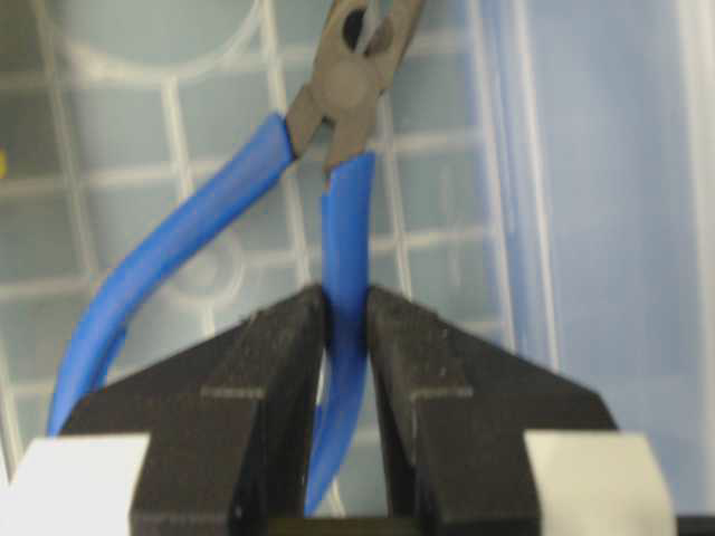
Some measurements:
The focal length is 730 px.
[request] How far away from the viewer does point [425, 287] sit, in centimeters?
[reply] about 19.0 cm
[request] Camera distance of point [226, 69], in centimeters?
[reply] about 18.0 cm
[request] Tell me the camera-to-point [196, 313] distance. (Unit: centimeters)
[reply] about 18.7 cm
